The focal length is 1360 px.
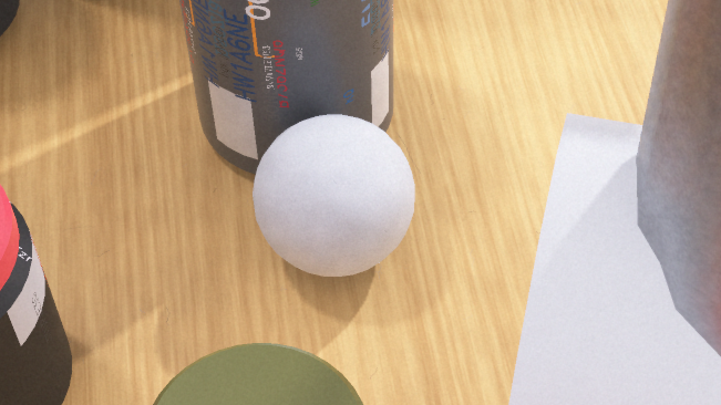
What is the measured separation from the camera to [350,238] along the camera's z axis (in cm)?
52.2

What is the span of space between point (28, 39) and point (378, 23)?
20.1 cm

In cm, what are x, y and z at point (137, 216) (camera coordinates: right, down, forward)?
(-9.6, 0.6, 58.6)

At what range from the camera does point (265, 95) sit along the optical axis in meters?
0.548

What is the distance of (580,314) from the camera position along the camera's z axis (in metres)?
0.270

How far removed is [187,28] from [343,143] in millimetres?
85

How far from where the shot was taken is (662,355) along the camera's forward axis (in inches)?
10.50

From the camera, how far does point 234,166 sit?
0.603 metres

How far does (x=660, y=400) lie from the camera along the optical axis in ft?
0.874

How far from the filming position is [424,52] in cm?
64.3

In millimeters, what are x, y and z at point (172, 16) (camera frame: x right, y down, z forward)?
(-92, -91, 663)

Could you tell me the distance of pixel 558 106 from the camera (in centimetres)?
62.0

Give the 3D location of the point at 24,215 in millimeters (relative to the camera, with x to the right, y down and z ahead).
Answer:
(-146, 6, 588)

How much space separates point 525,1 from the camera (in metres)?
0.663
